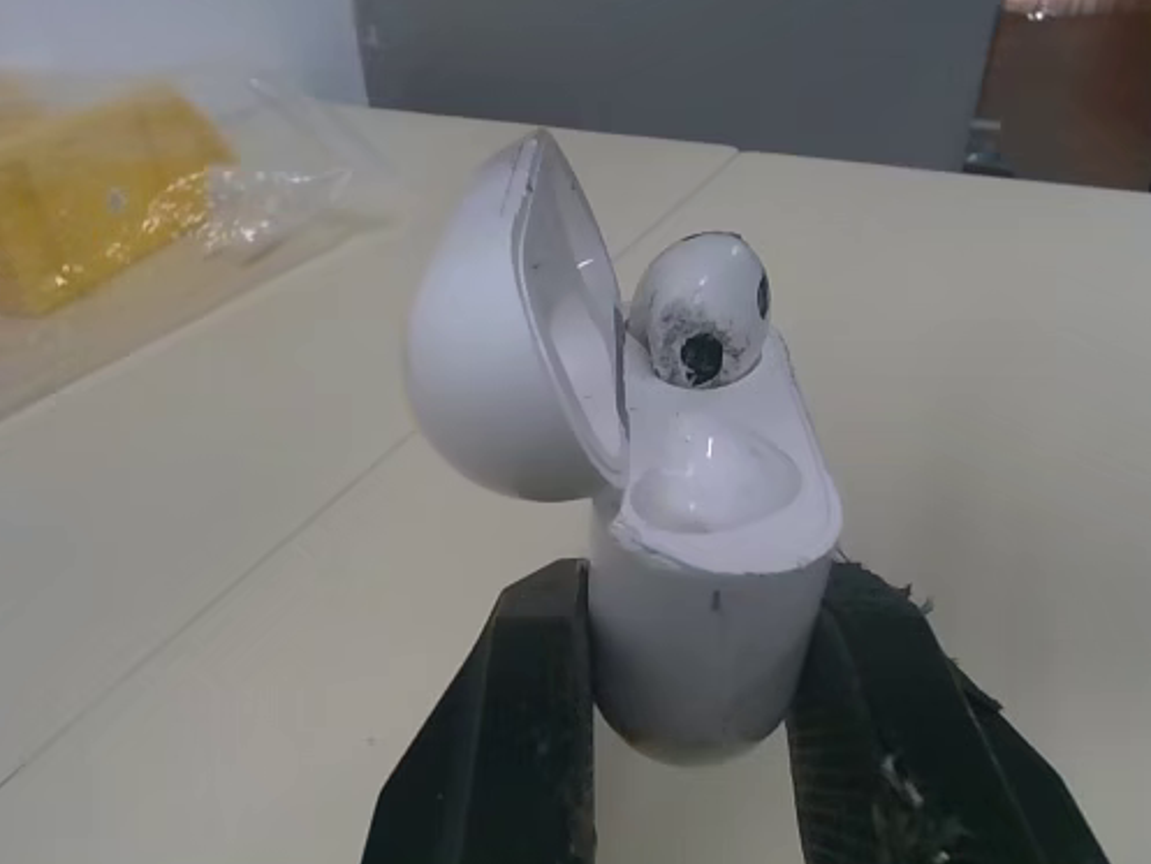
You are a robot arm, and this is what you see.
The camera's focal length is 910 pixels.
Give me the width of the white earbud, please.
approx. 1.2 cm
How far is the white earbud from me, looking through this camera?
approx. 7.5 cm
